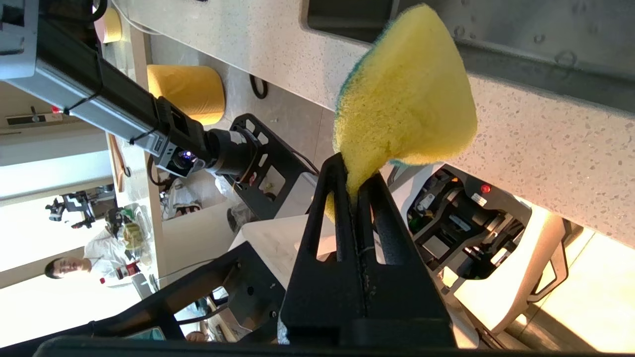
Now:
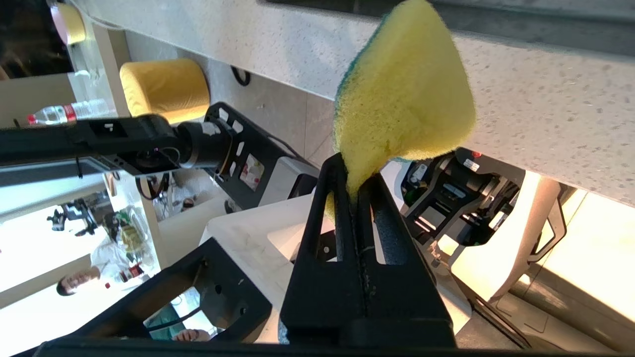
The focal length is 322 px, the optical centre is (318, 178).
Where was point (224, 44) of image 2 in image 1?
[263, 61]
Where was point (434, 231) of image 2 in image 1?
[438, 260]
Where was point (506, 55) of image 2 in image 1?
[536, 104]
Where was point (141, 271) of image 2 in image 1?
[137, 270]
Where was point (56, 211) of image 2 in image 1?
[56, 200]
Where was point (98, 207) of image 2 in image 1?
[99, 201]
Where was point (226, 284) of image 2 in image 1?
[258, 286]
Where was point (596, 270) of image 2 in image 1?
[594, 317]
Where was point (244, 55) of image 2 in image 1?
[281, 73]
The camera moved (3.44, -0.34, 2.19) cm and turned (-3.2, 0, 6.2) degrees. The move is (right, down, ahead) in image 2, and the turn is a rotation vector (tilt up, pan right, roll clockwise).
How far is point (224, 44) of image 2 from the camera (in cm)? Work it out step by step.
In image 1: (263, 61)
Lens distortion: small
With the camera's turn undone = (263, 61) rotated by (3.2, 0, -6.2) degrees = (248, 47)
Shift in x = 248 - 224 = 24 px
Pixels from centre = 248 - 318 = -70 px
Depth = (focal length * move right - pixels from centre * move ahead) / shift = (322 * 3.44 - (-70) * 2.19) / 24 = (1107.68 - (-153.3)) / 24 = 1260.98 / 24 = 52.5 cm
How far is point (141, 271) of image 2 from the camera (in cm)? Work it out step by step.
In image 1: (137, 270)
Lens distortion: small
With the camera's turn undone = (137, 270) rotated by (3.2, 0, -6.2) degrees = (150, 269)
Shift in x = 150 - 141 = 9 px, too small to triangulate
Estimated depth ≈ 160.1 cm
